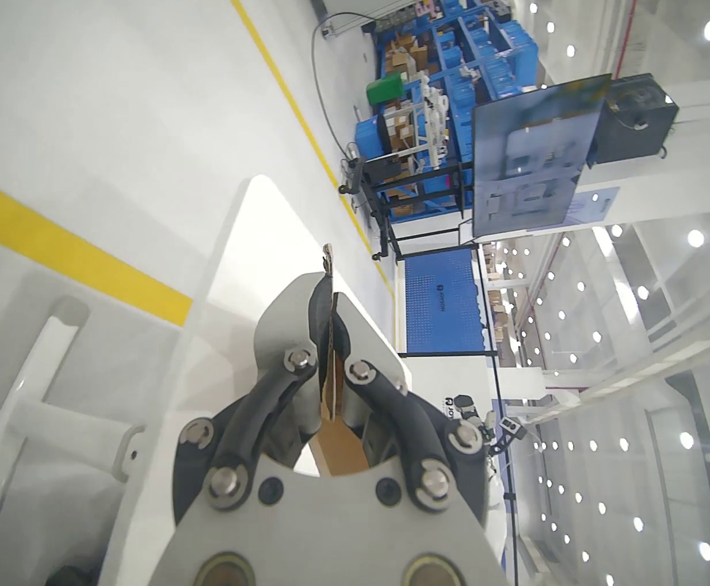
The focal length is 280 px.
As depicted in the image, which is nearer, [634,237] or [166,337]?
[166,337]

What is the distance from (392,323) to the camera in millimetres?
3699

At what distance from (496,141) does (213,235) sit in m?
2.060

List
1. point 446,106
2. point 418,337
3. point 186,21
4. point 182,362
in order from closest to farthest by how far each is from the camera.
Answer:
point 182,362 < point 186,21 < point 446,106 < point 418,337

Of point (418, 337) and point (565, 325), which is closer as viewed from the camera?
point (418, 337)

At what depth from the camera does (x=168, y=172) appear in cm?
83.6

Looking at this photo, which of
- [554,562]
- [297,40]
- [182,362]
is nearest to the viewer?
[182,362]

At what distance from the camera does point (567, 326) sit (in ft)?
17.558

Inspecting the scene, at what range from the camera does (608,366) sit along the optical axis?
4.358 m

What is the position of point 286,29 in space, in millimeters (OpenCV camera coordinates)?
(-443, -1745, 1718)

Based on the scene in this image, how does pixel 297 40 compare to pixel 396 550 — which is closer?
pixel 396 550

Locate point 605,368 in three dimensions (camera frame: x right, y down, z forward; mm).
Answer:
(3990, 1190, 4414)

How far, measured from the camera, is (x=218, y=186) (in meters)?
1.041

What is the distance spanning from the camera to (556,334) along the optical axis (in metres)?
5.560

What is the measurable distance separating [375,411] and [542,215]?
123.35 inches

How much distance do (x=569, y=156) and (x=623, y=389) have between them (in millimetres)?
4106

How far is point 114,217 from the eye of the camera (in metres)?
0.665

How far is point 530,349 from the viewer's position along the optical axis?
5.730 m

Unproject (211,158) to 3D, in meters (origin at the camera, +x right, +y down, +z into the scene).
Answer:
(-0.555, -0.522, 1.018)

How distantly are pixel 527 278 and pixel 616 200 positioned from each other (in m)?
2.932

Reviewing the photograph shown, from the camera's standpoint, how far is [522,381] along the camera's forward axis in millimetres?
4855

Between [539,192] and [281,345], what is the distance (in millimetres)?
2900

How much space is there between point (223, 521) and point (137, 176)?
39.09 inches
